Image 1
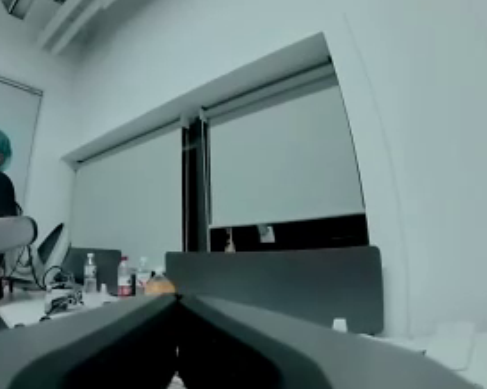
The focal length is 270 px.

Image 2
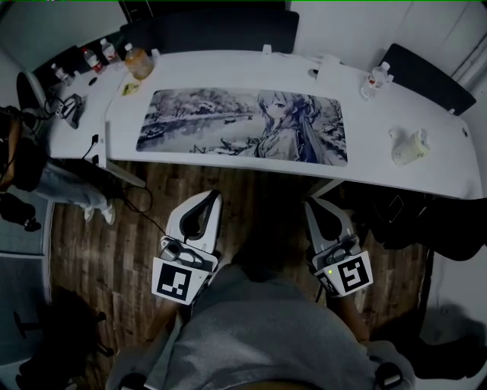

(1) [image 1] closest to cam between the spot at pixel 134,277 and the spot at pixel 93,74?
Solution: spot at pixel 134,277
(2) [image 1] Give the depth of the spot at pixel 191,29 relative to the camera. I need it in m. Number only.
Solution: 1.29
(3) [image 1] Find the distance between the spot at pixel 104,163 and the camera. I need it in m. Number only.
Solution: 1.75
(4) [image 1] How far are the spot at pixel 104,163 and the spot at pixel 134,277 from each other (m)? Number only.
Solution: 1.00
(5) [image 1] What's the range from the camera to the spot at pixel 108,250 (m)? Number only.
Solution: 1.29
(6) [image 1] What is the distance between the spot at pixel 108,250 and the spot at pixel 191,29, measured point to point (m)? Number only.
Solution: 1.29
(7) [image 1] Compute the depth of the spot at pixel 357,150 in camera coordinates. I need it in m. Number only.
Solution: 0.85
